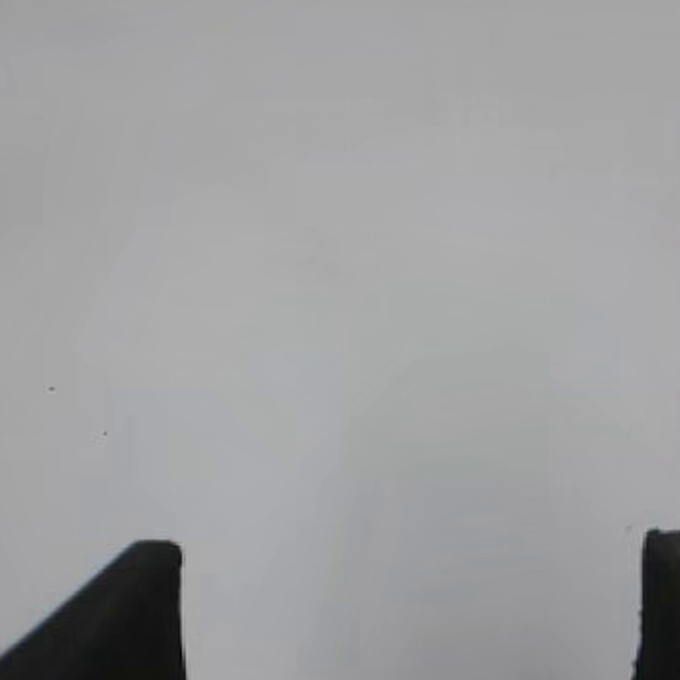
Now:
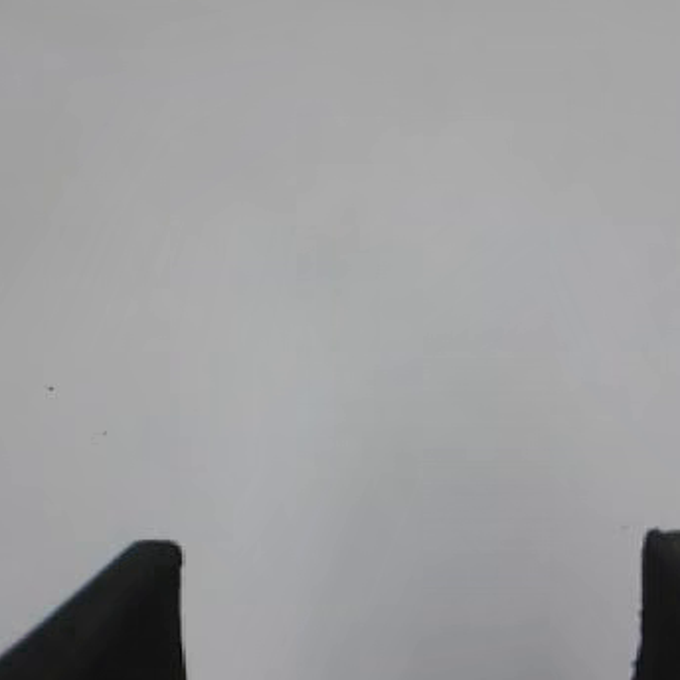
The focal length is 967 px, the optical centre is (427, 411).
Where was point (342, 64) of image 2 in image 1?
[343, 65]
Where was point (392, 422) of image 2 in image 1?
[392, 422]
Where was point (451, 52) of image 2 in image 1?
[452, 54]
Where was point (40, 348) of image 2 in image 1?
[41, 349]
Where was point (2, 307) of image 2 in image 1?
[4, 307]
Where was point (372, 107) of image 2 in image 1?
[373, 109]
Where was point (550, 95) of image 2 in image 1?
[550, 97]
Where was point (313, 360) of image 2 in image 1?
[314, 361]
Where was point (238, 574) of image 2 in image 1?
[239, 574]
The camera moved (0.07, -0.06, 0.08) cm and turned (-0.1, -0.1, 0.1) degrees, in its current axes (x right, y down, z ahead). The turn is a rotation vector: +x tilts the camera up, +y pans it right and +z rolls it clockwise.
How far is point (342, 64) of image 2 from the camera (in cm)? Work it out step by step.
Same point in image 1: (343, 65)
Lens distortion: small
Corrected for the turn = (343, 65) rotated by (0.1, 0.1, -0.1) degrees = (344, 63)
Parallax in x = 344 - 342 = 2 px, too small to triangulate
Depth: about 55.5 cm
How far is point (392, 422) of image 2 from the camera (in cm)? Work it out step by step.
Same point in image 1: (392, 422)
Lens distortion: small
Corrected for the turn = (392, 422) rotated by (0.1, 0.1, -0.1) degrees = (394, 420)
Parallax in x = 394 - 392 = 2 px, too small to triangulate
Depth: about 41.0 cm
